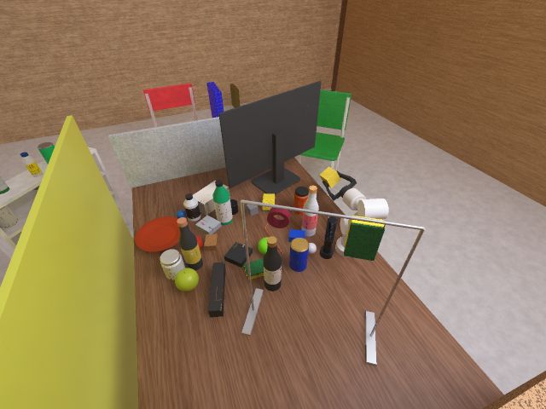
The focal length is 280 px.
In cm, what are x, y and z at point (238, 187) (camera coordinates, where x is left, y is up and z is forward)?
(17.6, 8.9, 142.8)

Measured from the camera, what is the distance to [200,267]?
1.045m

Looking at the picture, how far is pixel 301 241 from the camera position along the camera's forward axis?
0.982 meters

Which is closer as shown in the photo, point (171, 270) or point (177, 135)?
point (171, 270)

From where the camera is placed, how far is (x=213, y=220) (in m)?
1.205

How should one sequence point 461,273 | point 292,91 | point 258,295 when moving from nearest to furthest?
point 258,295
point 292,91
point 461,273

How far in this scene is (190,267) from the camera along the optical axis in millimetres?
1025

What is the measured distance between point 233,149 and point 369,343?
0.852 metres

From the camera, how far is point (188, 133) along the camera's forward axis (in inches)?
54.25

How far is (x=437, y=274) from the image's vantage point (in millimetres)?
1967

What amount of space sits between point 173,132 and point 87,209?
20.54 inches

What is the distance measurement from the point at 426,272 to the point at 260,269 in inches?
59.56

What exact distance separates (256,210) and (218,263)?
1.090 ft

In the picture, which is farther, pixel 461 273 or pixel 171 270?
pixel 461 273

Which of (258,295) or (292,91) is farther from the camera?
(292,91)

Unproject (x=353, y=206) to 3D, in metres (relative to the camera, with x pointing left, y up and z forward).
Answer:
(-0.319, -0.008, 1.106)

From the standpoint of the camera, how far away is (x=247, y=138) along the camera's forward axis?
118.5 centimetres

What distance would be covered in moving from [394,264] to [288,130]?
1332 millimetres

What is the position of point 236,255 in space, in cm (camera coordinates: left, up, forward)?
(13.7, -19.2, 106.0)

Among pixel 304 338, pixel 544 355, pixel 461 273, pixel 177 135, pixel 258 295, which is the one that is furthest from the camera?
pixel 461 273

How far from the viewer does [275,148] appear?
1.300m

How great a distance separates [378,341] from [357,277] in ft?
0.743

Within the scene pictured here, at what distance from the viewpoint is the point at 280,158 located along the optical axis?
1349 mm
